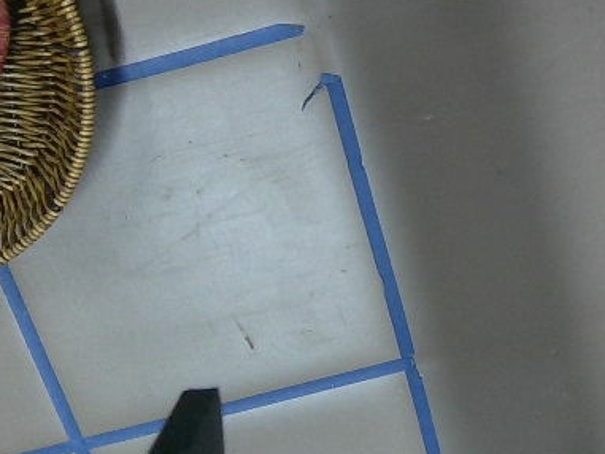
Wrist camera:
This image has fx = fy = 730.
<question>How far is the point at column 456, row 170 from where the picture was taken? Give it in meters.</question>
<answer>0.453 meters</answer>
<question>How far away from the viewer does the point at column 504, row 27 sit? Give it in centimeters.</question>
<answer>42.0 centimeters</answer>
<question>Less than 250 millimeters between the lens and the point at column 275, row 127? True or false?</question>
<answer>false</answer>
